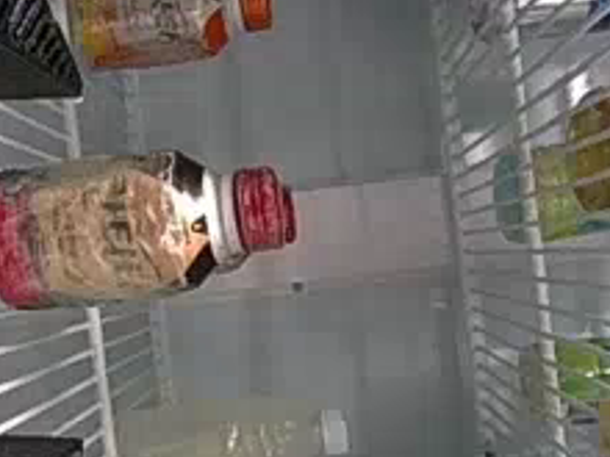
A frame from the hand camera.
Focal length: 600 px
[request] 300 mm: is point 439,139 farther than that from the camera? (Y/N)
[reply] Y
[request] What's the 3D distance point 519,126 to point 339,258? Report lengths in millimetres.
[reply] 221 mm
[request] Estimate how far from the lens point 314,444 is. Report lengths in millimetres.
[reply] 407 mm
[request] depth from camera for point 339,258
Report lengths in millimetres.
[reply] 548 mm
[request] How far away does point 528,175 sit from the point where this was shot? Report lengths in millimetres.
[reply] 374 mm
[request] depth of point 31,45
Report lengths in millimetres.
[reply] 159 mm
